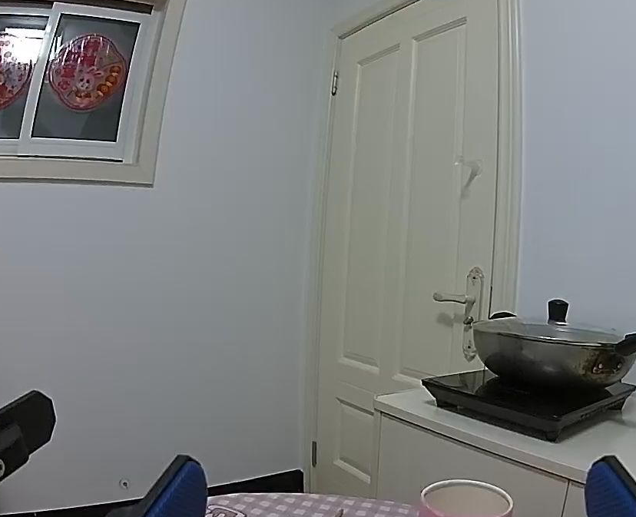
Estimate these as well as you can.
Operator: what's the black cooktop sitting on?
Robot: a white cabinet
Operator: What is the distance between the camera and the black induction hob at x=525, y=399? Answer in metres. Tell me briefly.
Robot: About 0.68 meters from the camera.
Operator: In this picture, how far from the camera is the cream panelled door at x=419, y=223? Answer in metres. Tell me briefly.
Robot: 1.46 meters from the camera.
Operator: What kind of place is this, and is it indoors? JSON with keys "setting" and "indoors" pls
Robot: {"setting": "home kitchen or dining area", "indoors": true}
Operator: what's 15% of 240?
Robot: 36
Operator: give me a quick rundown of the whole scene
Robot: A plain room with pale walls, a closed cream door and a small window with red decorations at upper left. On the right, a lidded pan sits on a black cooktop on a white cabinet. A checked tablecloth and the rim of a pink cup show at the bottom, with blue-and-black gripper tips at the edges.
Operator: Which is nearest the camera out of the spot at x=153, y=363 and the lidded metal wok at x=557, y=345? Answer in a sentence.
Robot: The lidded metal wok at x=557, y=345 is closer.
